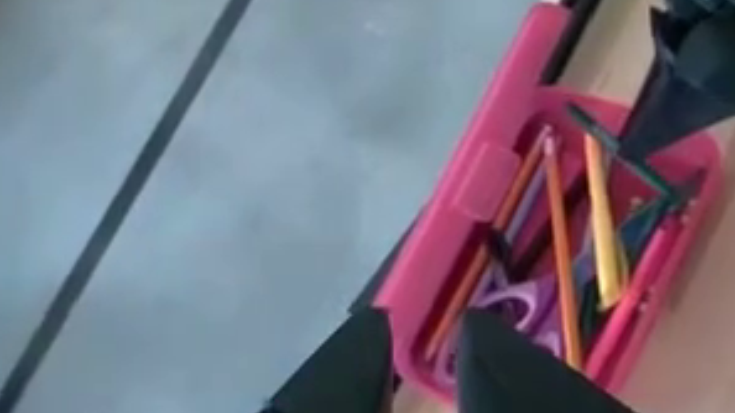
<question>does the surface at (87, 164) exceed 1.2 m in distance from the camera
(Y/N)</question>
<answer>Y.</answer>
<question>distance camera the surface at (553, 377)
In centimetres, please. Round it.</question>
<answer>8 cm.</answer>
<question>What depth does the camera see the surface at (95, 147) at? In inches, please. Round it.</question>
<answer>82 in.</answer>
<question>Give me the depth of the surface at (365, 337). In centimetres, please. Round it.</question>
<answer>10 cm.</answer>
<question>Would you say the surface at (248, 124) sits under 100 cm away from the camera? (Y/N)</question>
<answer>N.</answer>
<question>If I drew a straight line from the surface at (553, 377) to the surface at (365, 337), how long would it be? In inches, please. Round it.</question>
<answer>1 in.</answer>
